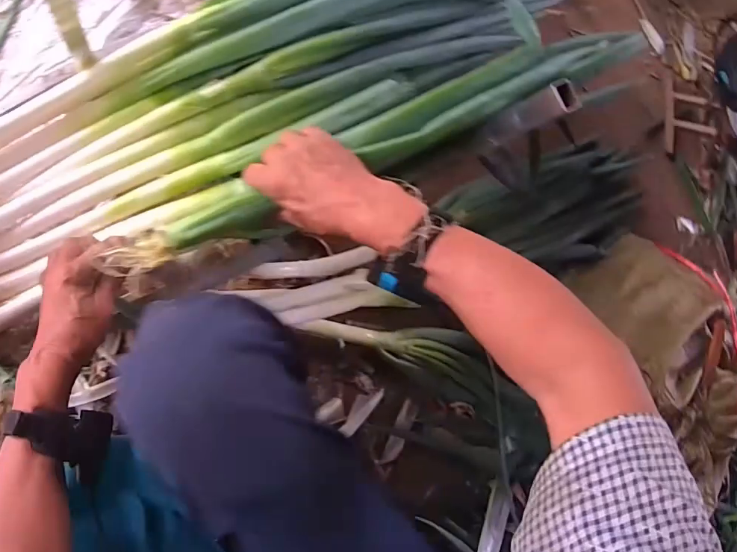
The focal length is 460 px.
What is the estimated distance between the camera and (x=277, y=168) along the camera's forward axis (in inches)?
16.13

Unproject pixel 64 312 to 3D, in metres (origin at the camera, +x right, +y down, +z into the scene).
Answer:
(-0.254, 0.034, 0.326)

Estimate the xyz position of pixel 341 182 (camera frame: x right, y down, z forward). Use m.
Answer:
(-0.023, -0.081, 0.392)

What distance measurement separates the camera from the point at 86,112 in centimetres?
44.7

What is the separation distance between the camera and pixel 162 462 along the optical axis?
0.251m

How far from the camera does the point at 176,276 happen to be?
0.481 m

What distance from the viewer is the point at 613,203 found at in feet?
3.194

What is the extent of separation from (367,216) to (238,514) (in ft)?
0.821

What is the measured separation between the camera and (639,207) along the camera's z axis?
1027 millimetres

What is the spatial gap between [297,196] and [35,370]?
0.895 feet

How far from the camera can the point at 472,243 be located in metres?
0.345

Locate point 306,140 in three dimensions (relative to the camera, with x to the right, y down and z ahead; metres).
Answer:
(-0.057, -0.130, 0.423)

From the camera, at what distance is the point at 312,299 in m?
0.641

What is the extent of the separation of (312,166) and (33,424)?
0.324 metres

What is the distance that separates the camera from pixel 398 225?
36.5cm
